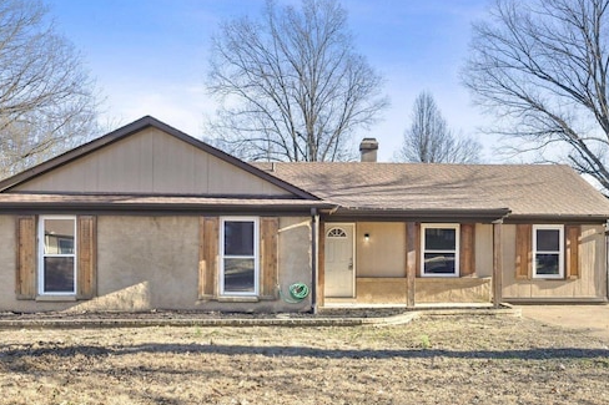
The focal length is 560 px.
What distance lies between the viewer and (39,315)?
1173cm

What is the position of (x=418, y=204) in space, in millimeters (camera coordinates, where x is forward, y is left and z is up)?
(13953, -2857, -66)

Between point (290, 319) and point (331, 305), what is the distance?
7.48ft

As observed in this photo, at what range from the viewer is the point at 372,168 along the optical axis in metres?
18.2

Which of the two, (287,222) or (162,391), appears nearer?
(162,391)

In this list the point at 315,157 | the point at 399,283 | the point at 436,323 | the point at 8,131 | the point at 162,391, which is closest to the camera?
the point at 162,391

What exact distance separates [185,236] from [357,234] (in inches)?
184

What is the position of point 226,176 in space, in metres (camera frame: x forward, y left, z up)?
(12.74, 1.77, 0.59)

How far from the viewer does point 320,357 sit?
27.6ft

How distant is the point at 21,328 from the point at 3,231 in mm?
2377

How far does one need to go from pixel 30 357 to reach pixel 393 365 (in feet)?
17.6

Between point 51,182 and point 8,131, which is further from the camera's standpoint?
point 8,131

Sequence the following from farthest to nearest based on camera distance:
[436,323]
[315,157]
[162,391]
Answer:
[315,157]
[436,323]
[162,391]

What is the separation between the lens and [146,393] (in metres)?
6.50

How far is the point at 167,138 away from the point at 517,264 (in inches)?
393

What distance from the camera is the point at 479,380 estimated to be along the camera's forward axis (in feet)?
23.1

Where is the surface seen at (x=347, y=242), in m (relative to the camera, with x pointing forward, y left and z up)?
(14.71, -1.14, -1.06)

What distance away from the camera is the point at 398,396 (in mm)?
6317

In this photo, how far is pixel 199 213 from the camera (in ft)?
40.5

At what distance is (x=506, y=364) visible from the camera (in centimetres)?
795

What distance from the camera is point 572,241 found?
15652mm

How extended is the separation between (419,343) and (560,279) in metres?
8.04

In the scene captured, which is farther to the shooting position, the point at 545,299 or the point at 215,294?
the point at 545,299
